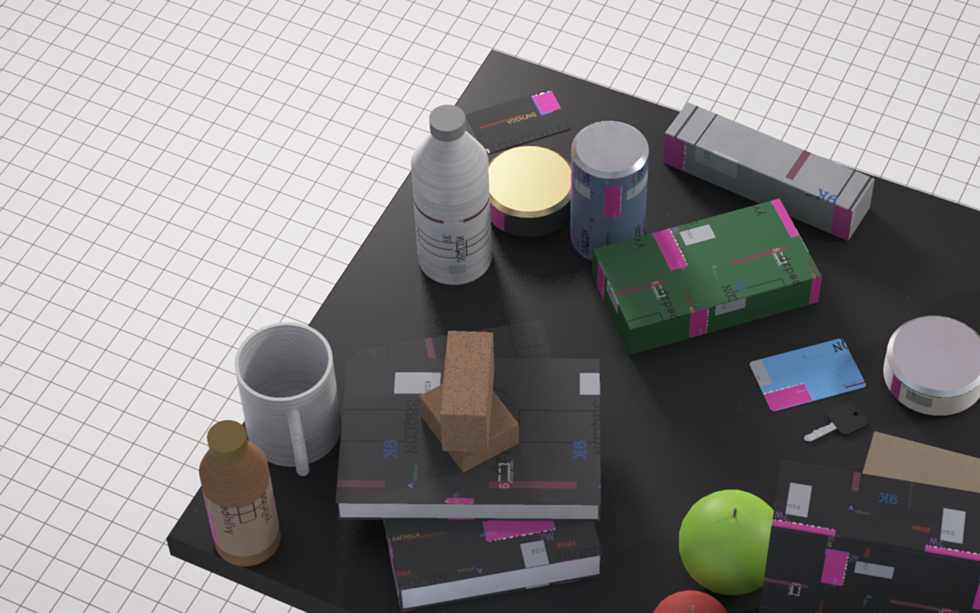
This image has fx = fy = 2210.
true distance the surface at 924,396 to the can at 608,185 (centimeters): 32
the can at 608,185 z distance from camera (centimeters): 187
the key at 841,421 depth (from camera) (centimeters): 184
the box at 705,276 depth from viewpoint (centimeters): 190
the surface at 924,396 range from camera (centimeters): 183
